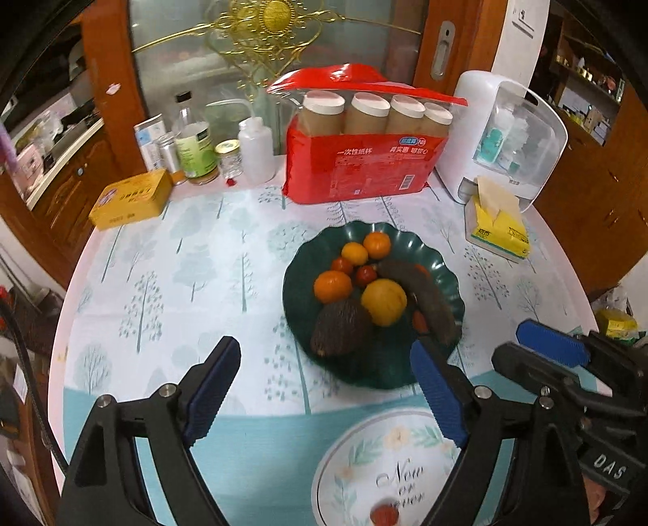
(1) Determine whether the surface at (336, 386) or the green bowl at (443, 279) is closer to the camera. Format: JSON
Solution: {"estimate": "surface at (336, 386)"}
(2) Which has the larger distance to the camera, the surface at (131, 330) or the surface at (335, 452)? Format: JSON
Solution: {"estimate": "surface at (131, 330)"}
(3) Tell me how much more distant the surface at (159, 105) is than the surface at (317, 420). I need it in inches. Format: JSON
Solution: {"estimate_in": 4.7}
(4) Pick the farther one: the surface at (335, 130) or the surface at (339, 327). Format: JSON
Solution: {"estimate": "surface at (335, 130)"}
